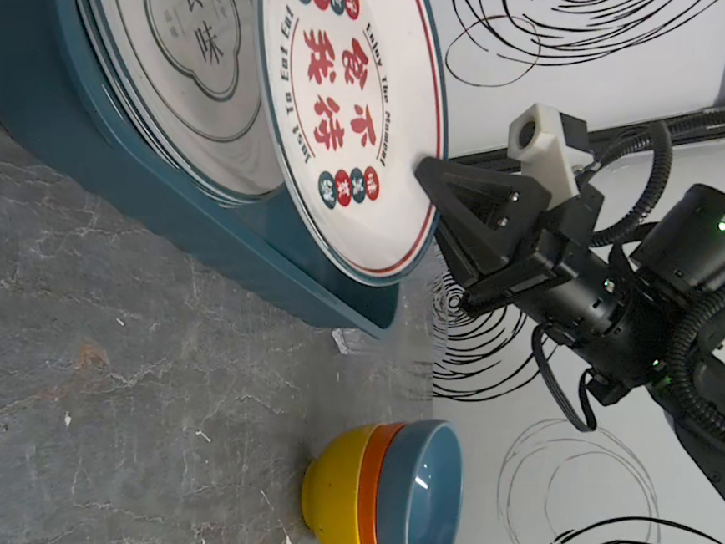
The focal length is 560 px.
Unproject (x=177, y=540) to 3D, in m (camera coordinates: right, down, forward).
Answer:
(-0.104, 0.140, 0.294)

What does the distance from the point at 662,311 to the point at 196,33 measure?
13.17 inches

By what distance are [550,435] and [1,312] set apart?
753 millimetres

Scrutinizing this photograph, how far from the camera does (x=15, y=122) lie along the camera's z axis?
8.05 inches

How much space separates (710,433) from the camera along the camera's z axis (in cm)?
36.2

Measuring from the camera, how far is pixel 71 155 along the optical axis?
210 millimetres

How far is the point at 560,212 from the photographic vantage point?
363mm

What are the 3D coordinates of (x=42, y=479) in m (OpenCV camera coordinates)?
(-0.137, 0.083, 0.219)

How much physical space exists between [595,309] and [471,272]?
3.14 inches

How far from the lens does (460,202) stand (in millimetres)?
395

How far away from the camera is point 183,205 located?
8.92 inches

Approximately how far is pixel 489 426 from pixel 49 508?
2.313 ft

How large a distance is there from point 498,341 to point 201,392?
0.633m

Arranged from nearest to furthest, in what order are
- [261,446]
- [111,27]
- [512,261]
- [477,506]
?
[111,27] → [512,261] → [261,446] → [477,506]

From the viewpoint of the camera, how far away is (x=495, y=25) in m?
0.732

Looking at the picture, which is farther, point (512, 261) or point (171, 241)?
point (512, 261)

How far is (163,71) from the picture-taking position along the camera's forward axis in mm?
278

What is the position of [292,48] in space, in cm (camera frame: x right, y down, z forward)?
(-3.5, -9.9, 27.0)

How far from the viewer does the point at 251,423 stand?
1.229 feet

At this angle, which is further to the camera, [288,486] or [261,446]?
[288,486]

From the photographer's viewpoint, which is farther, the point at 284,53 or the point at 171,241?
the point at 171,241

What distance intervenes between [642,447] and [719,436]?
1.498 feet

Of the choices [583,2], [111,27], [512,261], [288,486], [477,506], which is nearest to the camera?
[111,27]
